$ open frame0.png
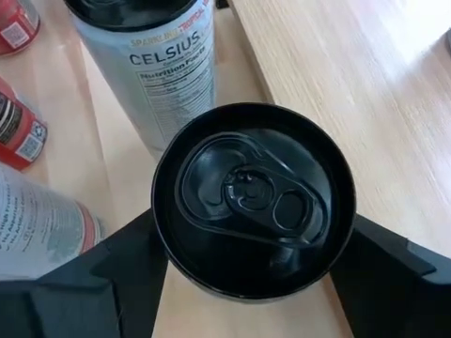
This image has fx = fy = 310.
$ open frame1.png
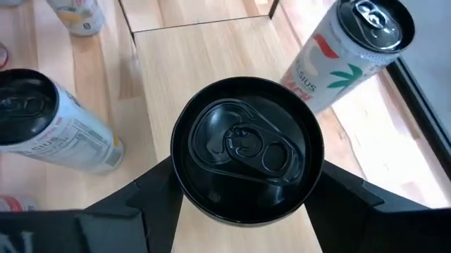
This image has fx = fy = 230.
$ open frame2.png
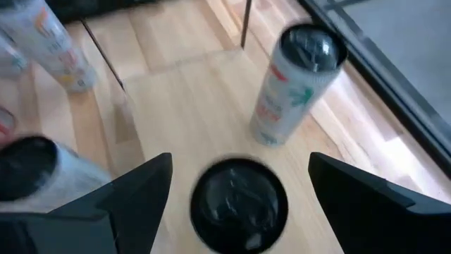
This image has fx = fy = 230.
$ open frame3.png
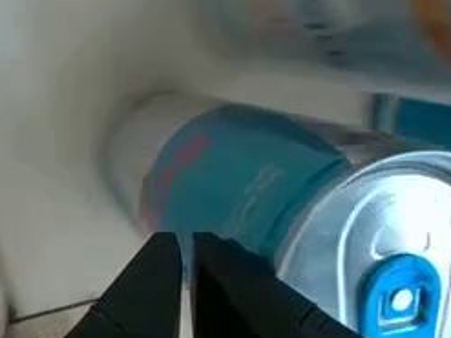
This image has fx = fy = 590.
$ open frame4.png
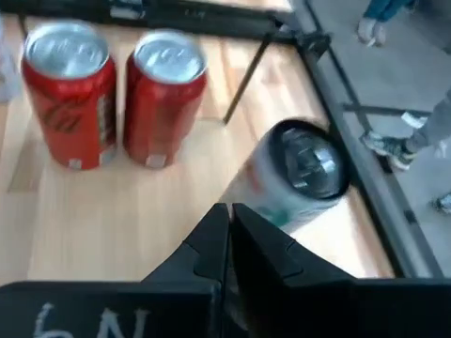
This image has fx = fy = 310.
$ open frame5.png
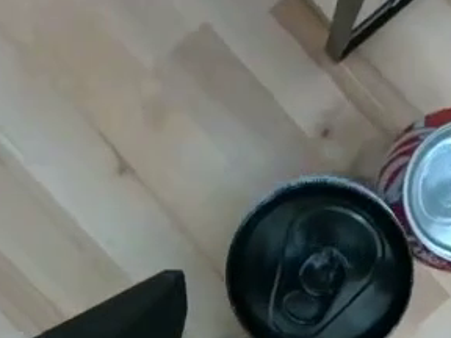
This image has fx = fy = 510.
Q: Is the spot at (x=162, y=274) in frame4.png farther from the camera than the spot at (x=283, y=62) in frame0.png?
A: nope
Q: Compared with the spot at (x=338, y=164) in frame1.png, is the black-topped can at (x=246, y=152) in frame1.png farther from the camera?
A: nope
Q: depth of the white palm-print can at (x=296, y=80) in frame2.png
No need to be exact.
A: 7 inches
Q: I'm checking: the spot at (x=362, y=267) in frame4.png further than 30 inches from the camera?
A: nope
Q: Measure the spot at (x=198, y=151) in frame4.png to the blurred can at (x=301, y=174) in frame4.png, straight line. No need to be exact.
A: 7 inches
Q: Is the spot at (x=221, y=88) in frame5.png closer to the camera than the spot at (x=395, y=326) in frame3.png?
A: nope
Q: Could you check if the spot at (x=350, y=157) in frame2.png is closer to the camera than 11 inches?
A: nope
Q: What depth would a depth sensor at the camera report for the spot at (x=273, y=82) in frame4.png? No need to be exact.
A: 20 inches
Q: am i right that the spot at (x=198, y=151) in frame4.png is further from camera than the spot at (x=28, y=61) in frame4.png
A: yep
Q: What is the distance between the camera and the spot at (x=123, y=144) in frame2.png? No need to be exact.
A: 14 inches
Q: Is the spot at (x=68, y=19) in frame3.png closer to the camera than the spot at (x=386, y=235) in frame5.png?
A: nope
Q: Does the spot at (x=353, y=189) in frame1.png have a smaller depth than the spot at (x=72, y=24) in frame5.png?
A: yep
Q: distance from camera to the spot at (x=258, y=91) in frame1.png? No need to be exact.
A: 3 inches
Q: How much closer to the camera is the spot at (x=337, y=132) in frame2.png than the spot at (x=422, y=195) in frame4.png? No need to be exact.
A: 53 inches
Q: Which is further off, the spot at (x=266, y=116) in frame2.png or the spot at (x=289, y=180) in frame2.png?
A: the spot at (x=289, y=180) in frame2.png
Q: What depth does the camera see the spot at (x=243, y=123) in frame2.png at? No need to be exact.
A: 13 inches
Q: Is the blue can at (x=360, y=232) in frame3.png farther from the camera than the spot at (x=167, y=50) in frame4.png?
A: nope
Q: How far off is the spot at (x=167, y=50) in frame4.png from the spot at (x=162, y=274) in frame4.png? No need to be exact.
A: 8 inches
